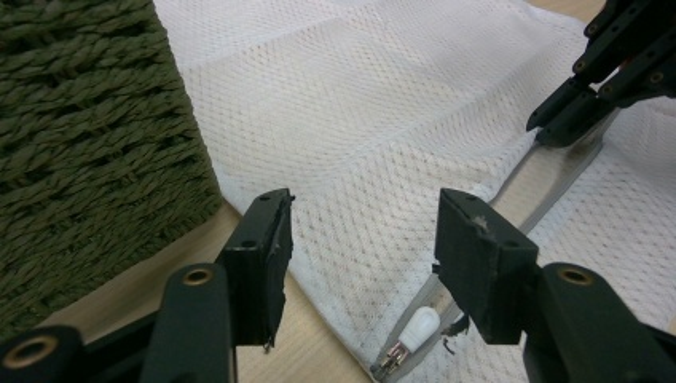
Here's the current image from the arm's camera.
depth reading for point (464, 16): 0.349 m
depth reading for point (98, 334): 0.136 m
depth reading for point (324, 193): 0.194 m
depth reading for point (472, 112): 0.252 m
